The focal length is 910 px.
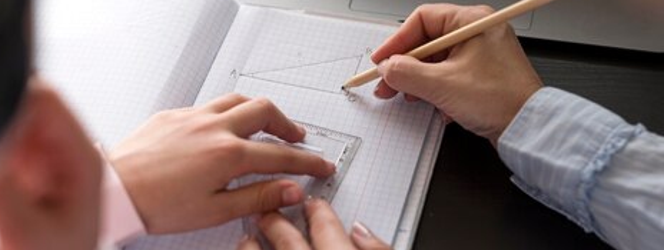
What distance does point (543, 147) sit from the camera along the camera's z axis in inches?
29.4

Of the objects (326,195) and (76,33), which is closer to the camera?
(326,195)

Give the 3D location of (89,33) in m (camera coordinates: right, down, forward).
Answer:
(-0.24, -0.09, 0.89)

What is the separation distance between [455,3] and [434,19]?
8 centimetres

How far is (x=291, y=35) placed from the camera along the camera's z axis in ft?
2.93

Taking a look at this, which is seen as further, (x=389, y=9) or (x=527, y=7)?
(x=389, y=9)

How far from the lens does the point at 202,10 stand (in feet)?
2.92

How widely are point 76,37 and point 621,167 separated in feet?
1.71

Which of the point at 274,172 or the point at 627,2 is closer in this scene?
the point at 274,172

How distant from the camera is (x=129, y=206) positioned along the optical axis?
72 centimetres

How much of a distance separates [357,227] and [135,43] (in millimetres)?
306

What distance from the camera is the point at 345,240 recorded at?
0.69 m

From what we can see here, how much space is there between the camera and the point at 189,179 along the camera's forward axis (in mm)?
731

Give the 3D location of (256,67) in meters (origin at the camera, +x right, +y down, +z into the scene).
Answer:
(-0.07, -0.05, 0.87)

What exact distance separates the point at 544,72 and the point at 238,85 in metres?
0.29

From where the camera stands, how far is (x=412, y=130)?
81cm

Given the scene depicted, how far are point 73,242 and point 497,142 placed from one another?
1.34ft

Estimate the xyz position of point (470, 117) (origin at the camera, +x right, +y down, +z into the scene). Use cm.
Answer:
(12, -1, 78)

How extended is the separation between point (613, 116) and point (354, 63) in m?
0.24

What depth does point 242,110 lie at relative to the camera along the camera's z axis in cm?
77

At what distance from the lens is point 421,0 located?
0.91 meters
